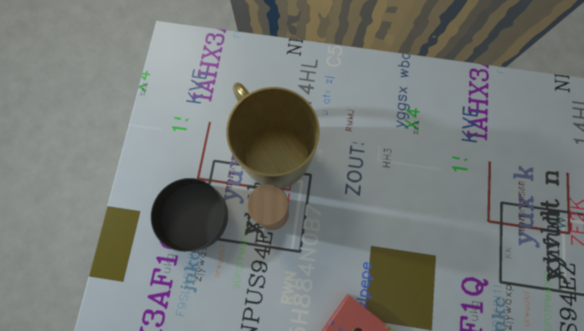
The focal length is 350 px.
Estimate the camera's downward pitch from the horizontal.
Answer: 77°
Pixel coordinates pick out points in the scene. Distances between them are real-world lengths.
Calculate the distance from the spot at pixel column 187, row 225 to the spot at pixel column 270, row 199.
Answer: 13 centimeters
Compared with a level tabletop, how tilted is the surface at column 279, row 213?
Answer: 1°
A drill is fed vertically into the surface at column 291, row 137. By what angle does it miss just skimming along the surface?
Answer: 90°
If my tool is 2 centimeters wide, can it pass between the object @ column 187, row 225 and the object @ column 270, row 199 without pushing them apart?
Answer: Yes
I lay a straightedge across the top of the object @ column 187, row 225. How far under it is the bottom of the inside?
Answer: 3 centimeters
